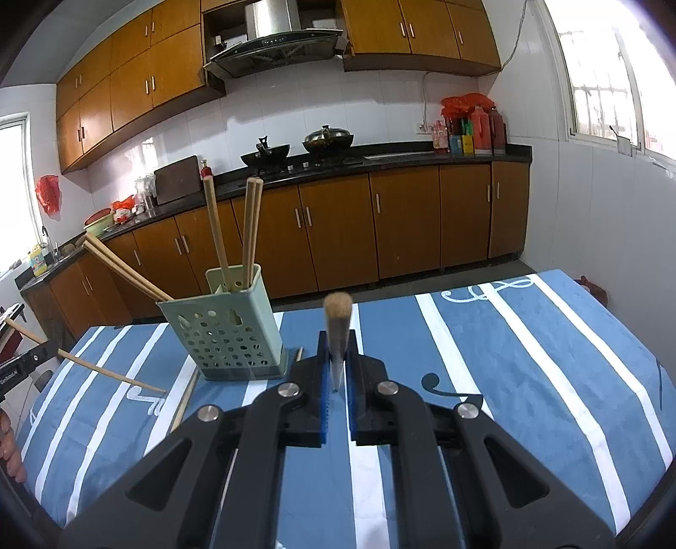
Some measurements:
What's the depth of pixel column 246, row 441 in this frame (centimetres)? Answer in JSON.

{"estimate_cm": 5.1}

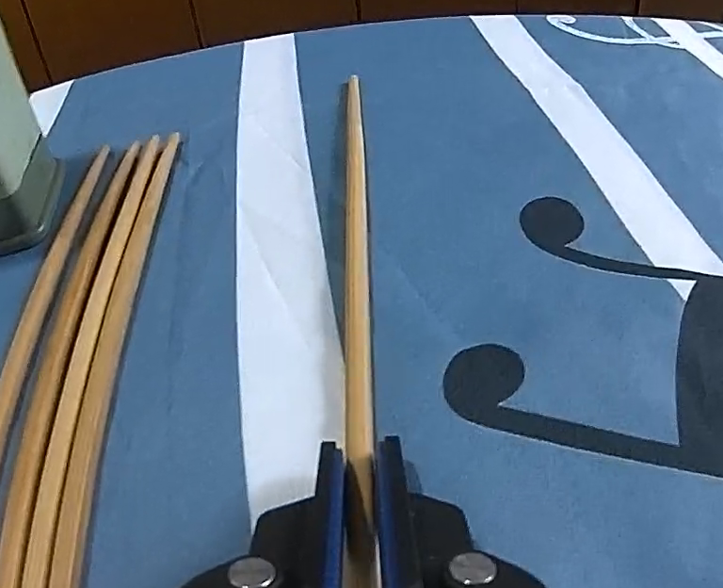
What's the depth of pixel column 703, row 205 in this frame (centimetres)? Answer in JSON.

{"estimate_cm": 19.0}

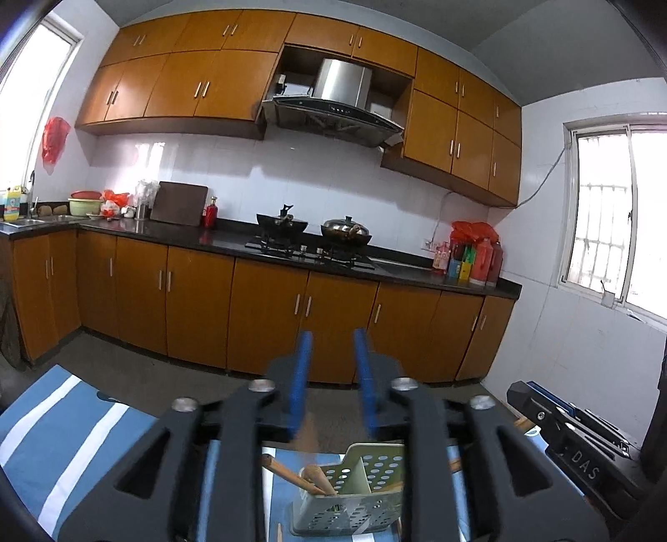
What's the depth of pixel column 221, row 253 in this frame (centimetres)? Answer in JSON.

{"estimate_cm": 119.1}

